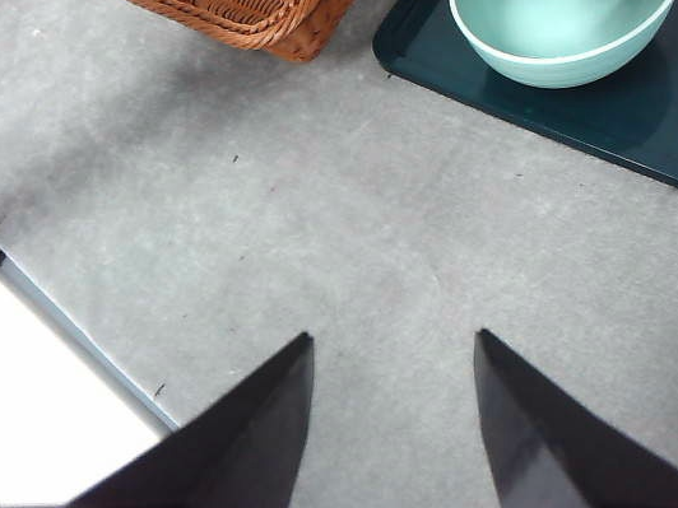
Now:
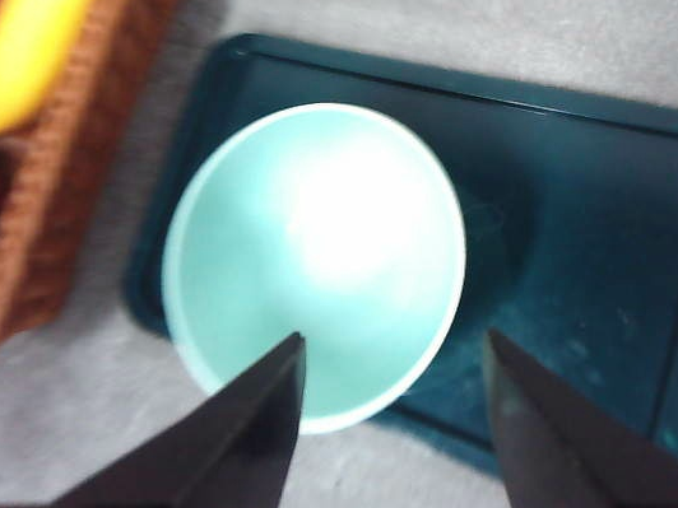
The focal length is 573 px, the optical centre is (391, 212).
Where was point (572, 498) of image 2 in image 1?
on the gripper
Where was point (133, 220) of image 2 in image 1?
[388, 3]
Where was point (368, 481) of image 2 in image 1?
[545, 177]
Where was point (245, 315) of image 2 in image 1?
[485, 36]
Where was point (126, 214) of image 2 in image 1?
out of view
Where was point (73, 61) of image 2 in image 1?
out of view
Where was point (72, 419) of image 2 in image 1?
[309, 123]
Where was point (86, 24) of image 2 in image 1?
out of view
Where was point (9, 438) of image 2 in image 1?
[253, 133]
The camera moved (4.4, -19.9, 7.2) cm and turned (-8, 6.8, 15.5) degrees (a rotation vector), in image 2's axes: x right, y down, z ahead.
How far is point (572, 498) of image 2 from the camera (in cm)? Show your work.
Match in image 1: it moves with the camera, so can't triangulate
Depth ≈ 7.6 cm
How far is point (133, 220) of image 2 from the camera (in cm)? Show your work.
Match in image 1: (388, 3)
Lens distortion: small
With the camera's turn undone = (388, 3) rotated by (8, -6.8, -15.5) degrees = (246, -77)
Shift in y = -77 - 220 = -297 px
Pixels from centre = -77 - 212 = -289 px
Depth = (focal length · move down - pixels from centre · move ahead) / shift = (573 · (-19.9) - (-289) · 7.2) / (-297) = (-11402.7 - (-2080.8)) / (-297) = -9321.9 / (-297) = 31.4 cm
